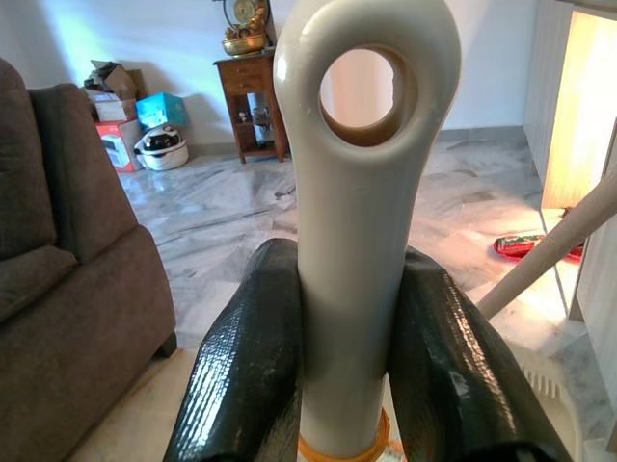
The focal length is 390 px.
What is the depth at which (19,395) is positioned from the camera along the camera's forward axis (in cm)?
77.6

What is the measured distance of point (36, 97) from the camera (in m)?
0.821

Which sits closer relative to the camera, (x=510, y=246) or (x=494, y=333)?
(x=494, y=333)

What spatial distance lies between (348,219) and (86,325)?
0.973 metres

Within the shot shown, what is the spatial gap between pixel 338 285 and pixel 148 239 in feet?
3.419

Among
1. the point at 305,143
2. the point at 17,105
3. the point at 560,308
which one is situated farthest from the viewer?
the point at 560,308

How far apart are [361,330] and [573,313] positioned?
1.255m

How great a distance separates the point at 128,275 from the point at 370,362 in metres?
0.996

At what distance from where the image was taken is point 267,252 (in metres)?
0.088

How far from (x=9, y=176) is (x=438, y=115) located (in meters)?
0.949

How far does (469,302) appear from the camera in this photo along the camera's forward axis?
7.5cm

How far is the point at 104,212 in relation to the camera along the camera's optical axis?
909mm

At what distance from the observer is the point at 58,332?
0.818 meters

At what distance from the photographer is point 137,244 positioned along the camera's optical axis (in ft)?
3.233

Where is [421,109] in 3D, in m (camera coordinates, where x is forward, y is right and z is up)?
(0.064, 0.018, 0.020)

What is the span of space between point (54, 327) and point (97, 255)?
17.4 centimetres

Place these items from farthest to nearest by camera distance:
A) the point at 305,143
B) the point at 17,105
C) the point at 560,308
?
the point at 560,308, the point at 17,105, the point at 305,143

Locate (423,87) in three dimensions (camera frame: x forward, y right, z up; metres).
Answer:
(0.063, 0.018, 0.023)

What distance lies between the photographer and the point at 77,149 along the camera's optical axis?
857 millimetres

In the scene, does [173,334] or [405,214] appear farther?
[173,334]

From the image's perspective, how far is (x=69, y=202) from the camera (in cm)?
85.4

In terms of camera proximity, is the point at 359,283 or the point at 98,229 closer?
the point at 359,283

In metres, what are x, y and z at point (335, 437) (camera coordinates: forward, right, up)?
(0.093, 0.005, -0.049)
